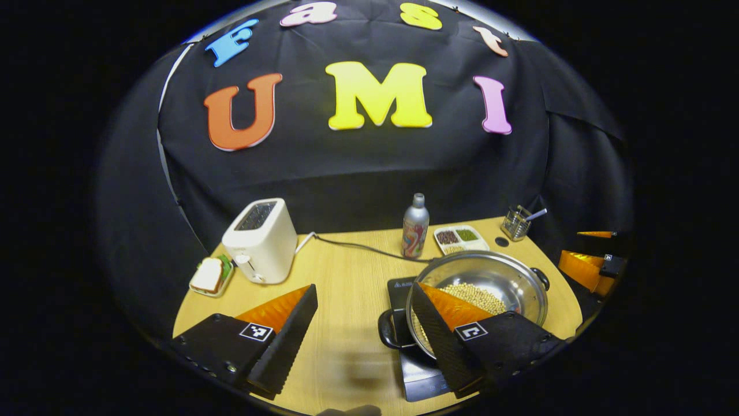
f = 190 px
[request] How far is the spot at pixel (262, 92) from me, looking through this camera?
[reply] 39.8 centimeters
[request] Given 70 centimeters, is the spot at pixel (256, 203) nearer the camera than that?
[reply] yes
[request] Find the depth of the spot at pixel (258, 203).
[reply] 48.1 centimeters
